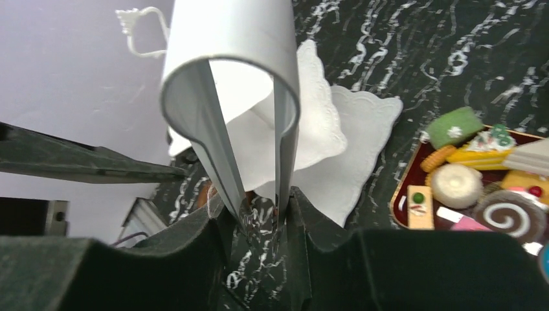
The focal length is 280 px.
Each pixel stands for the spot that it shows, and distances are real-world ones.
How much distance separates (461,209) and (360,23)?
39.9 cm

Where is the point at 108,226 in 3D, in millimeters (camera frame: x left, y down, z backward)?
(465, 190, -777)

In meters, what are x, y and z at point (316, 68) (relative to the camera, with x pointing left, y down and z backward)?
(-0.058, -0.127, -0.395)

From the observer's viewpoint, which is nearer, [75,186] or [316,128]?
[316,128]

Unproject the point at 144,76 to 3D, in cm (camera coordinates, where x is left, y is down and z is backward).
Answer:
(33.0, -20.7, -70.4)

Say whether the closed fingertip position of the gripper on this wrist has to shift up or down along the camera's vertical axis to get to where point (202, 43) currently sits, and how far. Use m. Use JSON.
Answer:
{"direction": "up", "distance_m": 0.040}

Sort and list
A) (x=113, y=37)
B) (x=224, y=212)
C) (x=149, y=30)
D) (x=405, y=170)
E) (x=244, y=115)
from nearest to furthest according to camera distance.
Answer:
1. (x=224, y=212)
2. (x=405, y=170)
3. (x=244, y=115)
4. (x=113, y=37)
5. (x=149, y=30)

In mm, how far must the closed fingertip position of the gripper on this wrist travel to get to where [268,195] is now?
385

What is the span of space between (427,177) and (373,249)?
40.8cm

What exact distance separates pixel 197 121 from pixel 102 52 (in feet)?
2.305

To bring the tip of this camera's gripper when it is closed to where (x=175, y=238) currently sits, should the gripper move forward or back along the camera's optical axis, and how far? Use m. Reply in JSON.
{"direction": "back", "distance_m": 0.071}

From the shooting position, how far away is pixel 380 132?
44.6cm

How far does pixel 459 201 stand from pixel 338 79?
0.309 m

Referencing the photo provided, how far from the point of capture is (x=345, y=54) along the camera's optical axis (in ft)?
1.825

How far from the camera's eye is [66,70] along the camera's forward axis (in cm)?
59.0

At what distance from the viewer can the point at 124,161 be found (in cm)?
14.1

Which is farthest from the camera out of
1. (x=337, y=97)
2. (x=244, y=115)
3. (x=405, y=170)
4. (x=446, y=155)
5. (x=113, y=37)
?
(x=113, y=37)

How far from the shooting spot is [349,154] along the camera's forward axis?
475 mm

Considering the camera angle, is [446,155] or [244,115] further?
[244,115]

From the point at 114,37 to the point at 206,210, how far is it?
2.264 ft

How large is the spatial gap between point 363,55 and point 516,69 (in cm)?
23.4

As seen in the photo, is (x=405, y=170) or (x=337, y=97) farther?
(x=337, y=97)

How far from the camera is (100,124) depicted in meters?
0.671

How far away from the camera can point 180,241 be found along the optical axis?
75 mm

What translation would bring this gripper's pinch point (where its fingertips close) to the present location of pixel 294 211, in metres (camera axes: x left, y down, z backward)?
(-0.015, 0.003, 0.042)

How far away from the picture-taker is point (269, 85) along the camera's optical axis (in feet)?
0.868

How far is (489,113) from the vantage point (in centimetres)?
38.5
